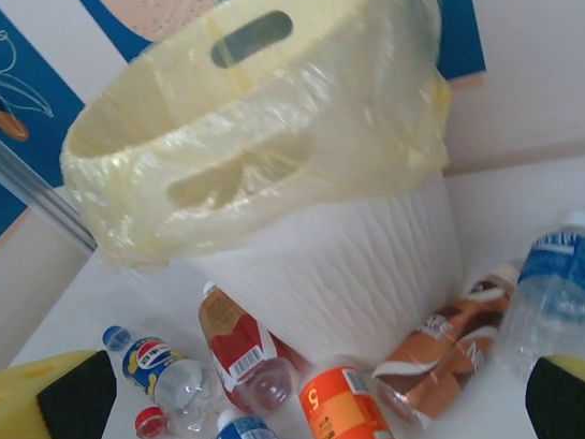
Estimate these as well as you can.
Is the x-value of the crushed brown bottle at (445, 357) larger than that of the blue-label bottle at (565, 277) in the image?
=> no
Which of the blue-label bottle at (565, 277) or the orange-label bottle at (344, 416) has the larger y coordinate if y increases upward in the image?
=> the blue-label bottle
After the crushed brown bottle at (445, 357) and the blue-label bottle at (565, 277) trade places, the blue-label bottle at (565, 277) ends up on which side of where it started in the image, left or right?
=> left
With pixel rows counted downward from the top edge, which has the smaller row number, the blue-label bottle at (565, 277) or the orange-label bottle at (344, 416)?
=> the blue-label bottle
